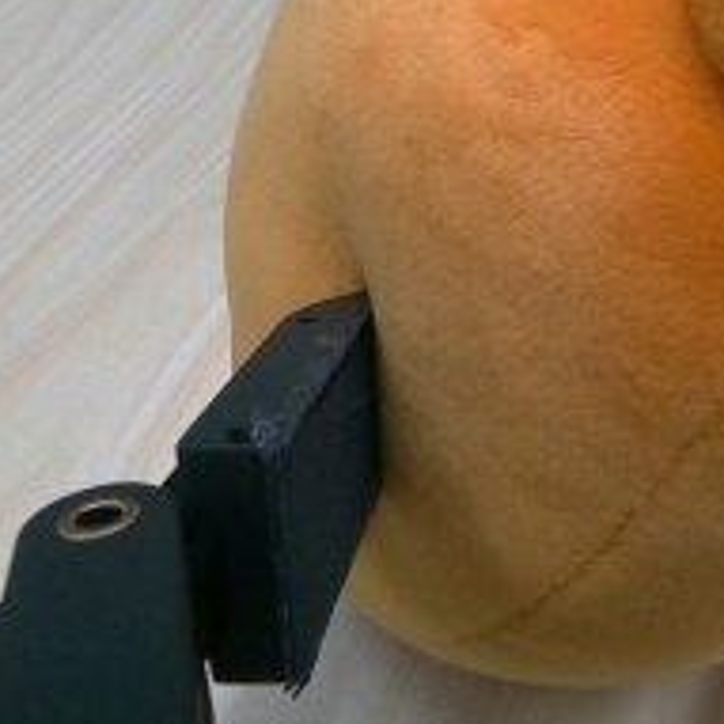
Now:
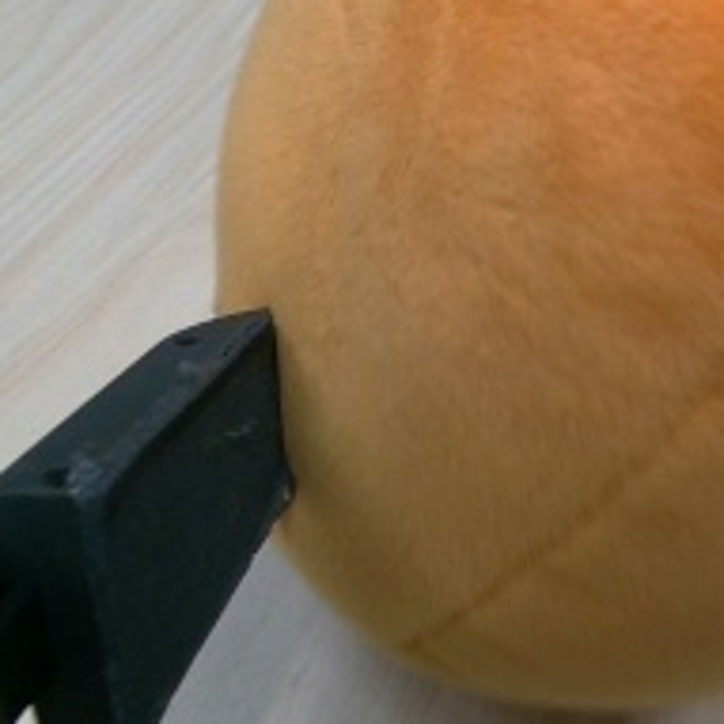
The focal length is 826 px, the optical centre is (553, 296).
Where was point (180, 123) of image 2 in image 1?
[189, 112]
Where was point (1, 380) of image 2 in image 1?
[36, 349]
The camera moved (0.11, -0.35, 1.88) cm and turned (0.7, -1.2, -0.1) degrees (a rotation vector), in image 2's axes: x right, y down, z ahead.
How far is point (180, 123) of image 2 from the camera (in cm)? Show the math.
Same point in image 1: (189, 112)
Lens distortion: small
With the camera's turn undone = (189, 112) rotated by (-0.7, 1.2, 0.1) degrees = (211, 124)
Shift in x = 211 - 180 = 31 px
Pixels from centre = 211 - 553 = -342 px
Depth = (focal length · move right - pixels from centre · move ahead) / shift = (826 · 0.11 - (-342) · 1.88) / 31 = (90.86 - (-642.96)) / 31 = 733.82 / 31 = 23.7 cm
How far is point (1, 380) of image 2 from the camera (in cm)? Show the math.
Same point in image 1: (36, 349)
Lens distortion: small
With the camera's turn undone = (36, 349) rotated by (-0.7, 1.2, 0.1) degrees = (59, 358)
Shift in x = 59 - 1 = 58 px
Pixels from centre = 59 - 553 = -494 px
Depth = (focal length · move right - pixels from centre · move ahead) / shift = (826 · 0.11 - (-494) · 1.88) / 58 = (90.86 - (-928.72)) / 58 = 1019.58 / 58 = 17.6 cm
